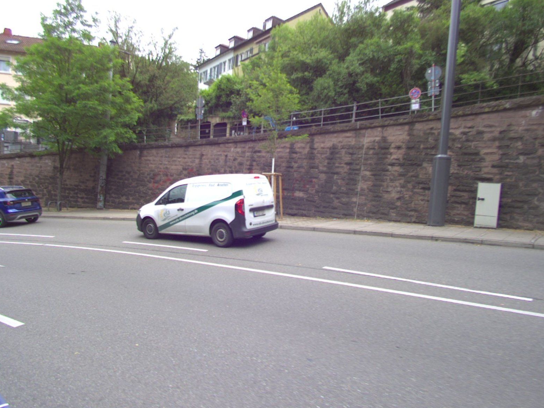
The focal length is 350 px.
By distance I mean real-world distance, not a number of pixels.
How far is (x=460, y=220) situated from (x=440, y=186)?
4.83 ft

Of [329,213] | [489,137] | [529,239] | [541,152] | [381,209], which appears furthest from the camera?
[329,213]

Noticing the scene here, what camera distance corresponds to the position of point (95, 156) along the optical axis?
18277 millimetres

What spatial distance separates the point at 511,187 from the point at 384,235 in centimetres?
488

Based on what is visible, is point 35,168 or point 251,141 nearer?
point 251,141

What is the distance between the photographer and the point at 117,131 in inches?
679

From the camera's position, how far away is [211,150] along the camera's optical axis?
18050mm

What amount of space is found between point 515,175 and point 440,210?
2393 millimetres

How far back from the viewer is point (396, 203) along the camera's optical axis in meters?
13.5

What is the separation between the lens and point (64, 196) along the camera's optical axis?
2055 cm

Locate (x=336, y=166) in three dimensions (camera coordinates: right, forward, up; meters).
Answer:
(2.72, 14.99, 1.54)

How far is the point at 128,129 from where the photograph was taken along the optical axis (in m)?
18.0

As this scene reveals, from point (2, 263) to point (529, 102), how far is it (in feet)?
49.7

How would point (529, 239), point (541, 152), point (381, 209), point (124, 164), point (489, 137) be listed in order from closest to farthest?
point (529, 239), point (541, 152), point (489, 137), point (381, 209), point (124, 164)

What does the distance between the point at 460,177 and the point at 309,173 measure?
5781 millimetres

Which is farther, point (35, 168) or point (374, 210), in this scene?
point (35, 168)

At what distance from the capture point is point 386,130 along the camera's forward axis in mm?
14081

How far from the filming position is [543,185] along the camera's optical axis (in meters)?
11.0

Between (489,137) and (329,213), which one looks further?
(329,213)

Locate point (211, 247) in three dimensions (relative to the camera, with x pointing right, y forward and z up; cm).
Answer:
(-152, 864, -106)

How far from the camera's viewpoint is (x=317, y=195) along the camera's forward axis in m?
15.3

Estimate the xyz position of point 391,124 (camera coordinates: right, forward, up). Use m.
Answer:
(4.68, 14.01, 3.03)

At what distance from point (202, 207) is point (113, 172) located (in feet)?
44.5
